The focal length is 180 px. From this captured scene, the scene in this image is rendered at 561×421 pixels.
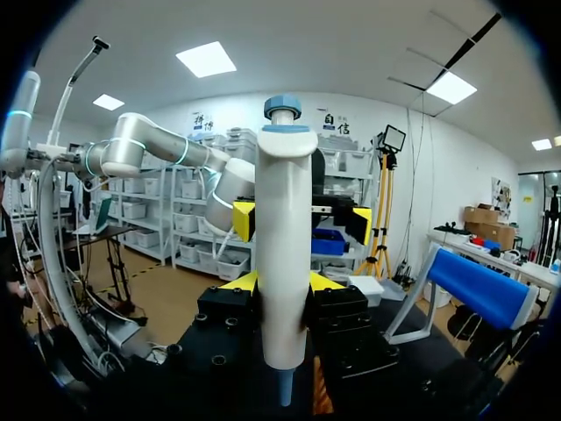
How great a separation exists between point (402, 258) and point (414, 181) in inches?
44.60

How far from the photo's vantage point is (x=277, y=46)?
1400 millimetres

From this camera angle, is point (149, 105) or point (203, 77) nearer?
point (203, 77)

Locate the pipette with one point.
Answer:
(281, 254)

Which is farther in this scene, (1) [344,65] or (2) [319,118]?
(2) [319,118]

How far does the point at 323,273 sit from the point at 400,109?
2.608 metres

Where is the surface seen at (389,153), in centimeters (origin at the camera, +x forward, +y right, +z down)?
(165.5, 109.8, -53.4)

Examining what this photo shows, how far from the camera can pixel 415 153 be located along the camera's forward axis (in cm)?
215.2

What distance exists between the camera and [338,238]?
203.5cm

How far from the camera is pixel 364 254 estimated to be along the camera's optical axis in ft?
5.954

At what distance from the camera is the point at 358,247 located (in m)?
2.052

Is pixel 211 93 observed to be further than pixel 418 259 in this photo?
Yes

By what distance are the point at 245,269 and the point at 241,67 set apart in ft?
8.003

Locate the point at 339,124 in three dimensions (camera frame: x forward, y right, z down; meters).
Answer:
(2.274, 0.752, -1.090)

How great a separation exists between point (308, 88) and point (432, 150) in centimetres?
213.9

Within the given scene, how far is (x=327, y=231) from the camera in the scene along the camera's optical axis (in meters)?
2.297

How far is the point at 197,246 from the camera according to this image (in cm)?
217.8

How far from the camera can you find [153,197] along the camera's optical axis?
6.707 ft
